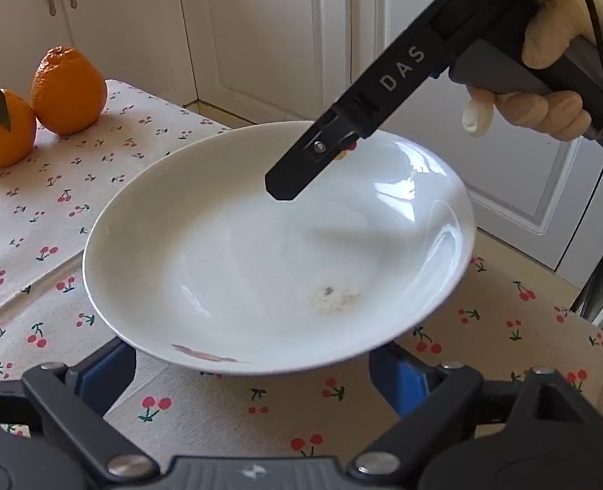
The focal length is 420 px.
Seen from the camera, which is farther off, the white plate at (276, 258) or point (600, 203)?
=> point (600, 203)
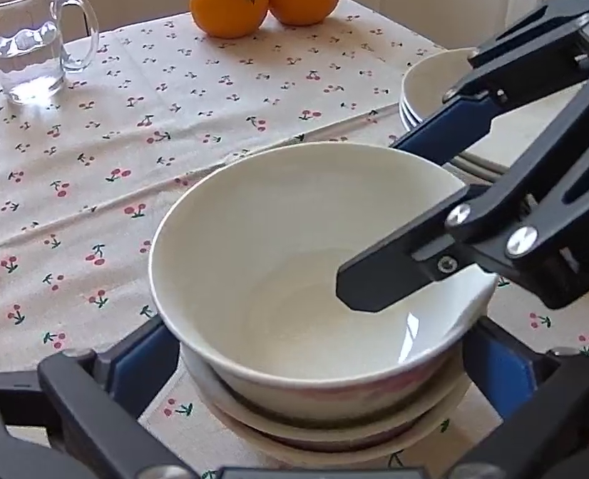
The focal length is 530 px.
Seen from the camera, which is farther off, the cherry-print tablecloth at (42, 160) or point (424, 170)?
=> cherry-print tablecloth at (42, 160)
